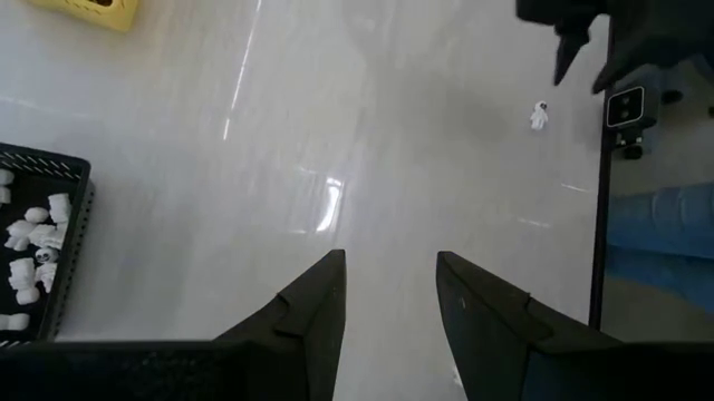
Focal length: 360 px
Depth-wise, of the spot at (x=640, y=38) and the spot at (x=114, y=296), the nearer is the spot at (x=640, y=38).
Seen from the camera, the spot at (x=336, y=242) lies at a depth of 36.0 centimetres.
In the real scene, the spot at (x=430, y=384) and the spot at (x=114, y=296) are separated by 31.1 centimetres, point to point.
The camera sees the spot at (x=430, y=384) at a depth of 37.5 centimetres.
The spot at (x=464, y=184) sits 40.4 centimetres from the camera.
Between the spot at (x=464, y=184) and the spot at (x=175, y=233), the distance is 29.7 centimetres.
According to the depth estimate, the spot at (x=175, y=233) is 32.1 centimetres from the camera.
